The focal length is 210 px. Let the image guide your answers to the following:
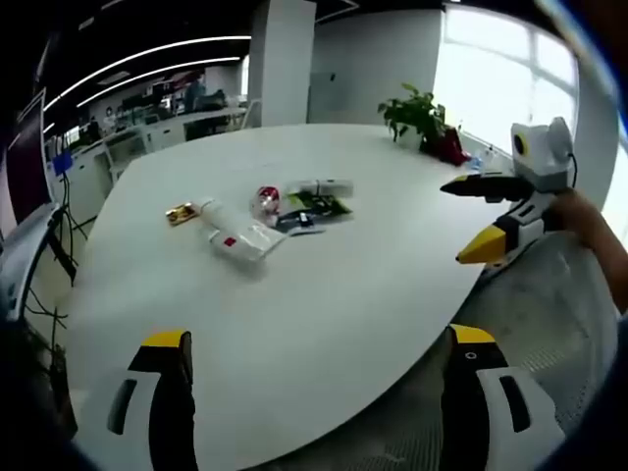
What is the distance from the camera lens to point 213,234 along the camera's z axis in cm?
27.9

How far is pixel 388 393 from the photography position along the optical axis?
0.15 metres

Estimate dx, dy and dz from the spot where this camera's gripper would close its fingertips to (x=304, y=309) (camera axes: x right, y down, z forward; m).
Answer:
(-0.013, 0.036, 0.107)

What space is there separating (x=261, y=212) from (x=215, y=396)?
11.51 inches

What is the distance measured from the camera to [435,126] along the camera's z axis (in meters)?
0.77

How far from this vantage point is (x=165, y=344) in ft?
0.23

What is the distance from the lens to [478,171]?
89.9 cm

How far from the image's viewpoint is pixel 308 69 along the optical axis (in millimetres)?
2293

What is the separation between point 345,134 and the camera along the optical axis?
0.99 m

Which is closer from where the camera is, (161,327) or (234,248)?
(161,327)

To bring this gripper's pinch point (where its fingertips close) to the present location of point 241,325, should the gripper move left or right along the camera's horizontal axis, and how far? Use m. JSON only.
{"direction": "left", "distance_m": 0.083}

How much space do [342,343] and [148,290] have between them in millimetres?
269

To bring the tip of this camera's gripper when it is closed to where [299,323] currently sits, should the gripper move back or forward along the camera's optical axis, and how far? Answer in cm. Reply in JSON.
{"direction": "forward", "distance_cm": 9.2}

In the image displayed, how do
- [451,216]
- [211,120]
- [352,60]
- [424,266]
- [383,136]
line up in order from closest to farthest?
1. [424,266]
2. [451,216]
3. [383,136]
4. [352,60]
5. [211,120]

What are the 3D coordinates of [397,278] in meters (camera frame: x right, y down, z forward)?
(0.114, 0.061, 0.277)

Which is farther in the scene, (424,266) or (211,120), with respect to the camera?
(211,120)

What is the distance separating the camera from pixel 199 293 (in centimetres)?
22.8

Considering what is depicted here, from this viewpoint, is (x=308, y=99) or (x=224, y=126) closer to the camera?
(x=224, y=126)

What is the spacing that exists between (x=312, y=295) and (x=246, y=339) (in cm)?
9.5

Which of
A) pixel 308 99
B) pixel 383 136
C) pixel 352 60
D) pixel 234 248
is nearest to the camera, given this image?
pixel 234 248

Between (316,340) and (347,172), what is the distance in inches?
18.51

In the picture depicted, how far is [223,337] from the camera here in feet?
0.63

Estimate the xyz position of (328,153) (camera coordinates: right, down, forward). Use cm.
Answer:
(3.4, -28.4, 68.4)

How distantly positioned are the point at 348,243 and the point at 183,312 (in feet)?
0.85

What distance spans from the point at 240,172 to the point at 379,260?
1.394 ft

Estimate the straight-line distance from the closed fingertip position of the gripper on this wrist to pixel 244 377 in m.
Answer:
0.12

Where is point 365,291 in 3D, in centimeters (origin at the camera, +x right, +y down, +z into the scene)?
(6.1, 7.3, 25.7)
